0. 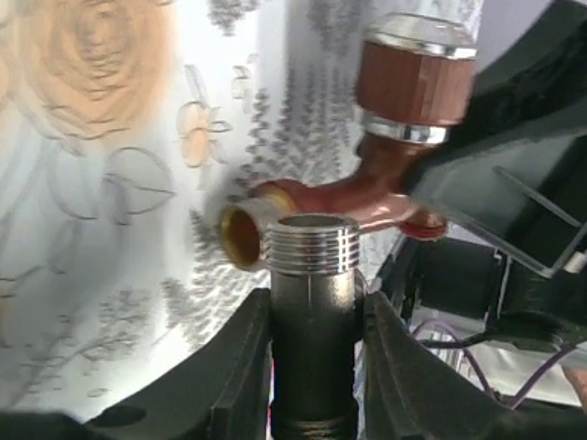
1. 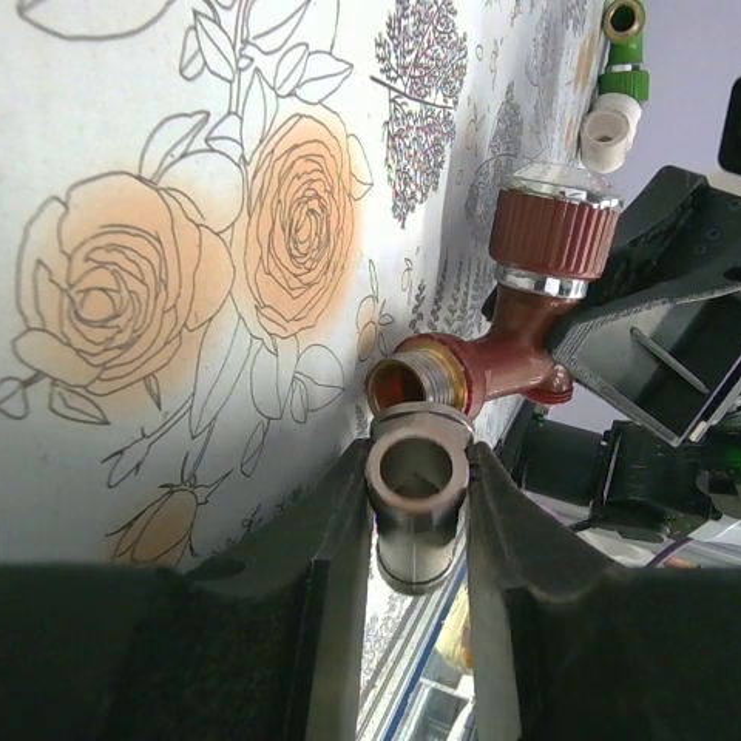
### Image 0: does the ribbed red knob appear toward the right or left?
Right

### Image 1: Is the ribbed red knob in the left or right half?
Right

